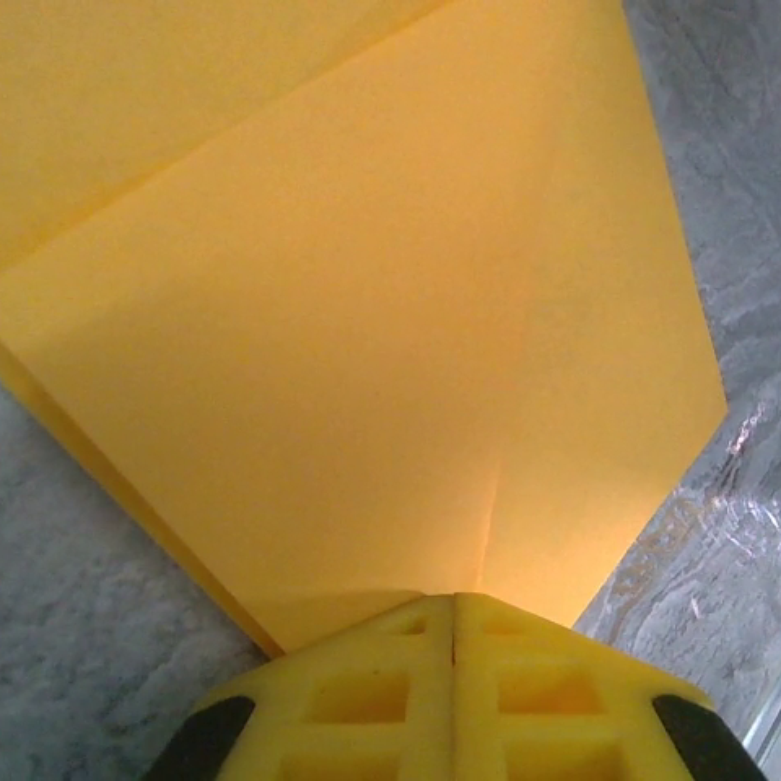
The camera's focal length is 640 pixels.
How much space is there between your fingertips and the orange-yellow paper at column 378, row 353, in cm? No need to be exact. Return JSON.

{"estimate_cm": 4}

